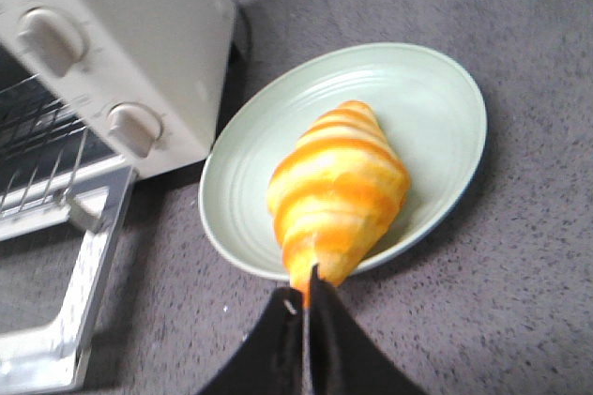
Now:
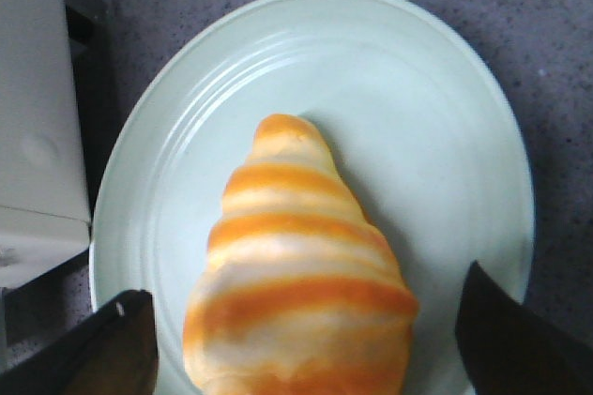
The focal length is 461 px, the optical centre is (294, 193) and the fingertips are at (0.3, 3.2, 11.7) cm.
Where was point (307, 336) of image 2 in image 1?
[349, 160]
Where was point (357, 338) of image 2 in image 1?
[374, 171]
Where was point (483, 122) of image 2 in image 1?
[470, 120]
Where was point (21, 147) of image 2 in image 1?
[196, 85]
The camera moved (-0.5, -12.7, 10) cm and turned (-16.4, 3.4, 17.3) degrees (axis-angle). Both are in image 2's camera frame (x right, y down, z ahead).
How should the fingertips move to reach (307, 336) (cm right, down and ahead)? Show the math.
Same point in image 1: (349, 160)
Lens distortion: small
With the camera's turn undone = (349, 160) rotated by (16.4, -3.4, -17.3) degrees = (291, 11)
Parallax in y = 11 - 336 = -325 px
Pixels from centre = 11 - 193 = -182 px
Depth = (focal length * move down - pixels from centre * move ahead) / parallax = (461 * (-12.7) - (-182) * 10) / (-325) = (-5854.7 - (-1820)) / (-325) = -4034.7 / (-325) = 12.4 cm
Right of the camera = (x - centre x) * depth / focal length = (307 - 294) * 12.4 / 461 = 0.3 cm
Down from the camera = (y - centre y) * depth / focal length = (336 - 193) * 12.4 / 461 = 3.8 cm
Offset = (right, down, depth) - fingertips = (0.3, 3.8, 12.4) - (0.3, 3.2, 11.7) = (0.0, 0.6, 0.7) cm
Would the fingertips close on that exact spot? yes
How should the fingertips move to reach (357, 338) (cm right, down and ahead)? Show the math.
Same point in image 1: (374, 171)
Lens distortion: small
With the camera's turn undone = (374, 171) rotated by (16.4, -3.4, -17.3) degrees = (319, 15)
Parallax in y = 15 - 338 = -323 px
Pixels from centre = 15 - 193 = -178 px
Depth = (focal length * move down - pixels from centre * move ahead) / parallax = (461 * (-12.7) - (-178) * 10) / (-323) = (-5854.7 - (-1780)) / (-323) = -4074.7 / (-323) = 12.6 cm
Right of the camera = (x - centre x) * depth / focal length = (357 - 294) * 12.6 / 461 = 1.7 cm
Down from the camera = (y - centre y) * depth / focal length = (338 - 193) * 12.6 / 461 = 4.0 cm
Offset = (right, down, depth) - fingertips = (1.7, 4.0, 12.6) - (0.3, 3.2, 11.7) = (1.4, 0.8, 0.9) cm
Would the fingertips close on that exact spot? maybe
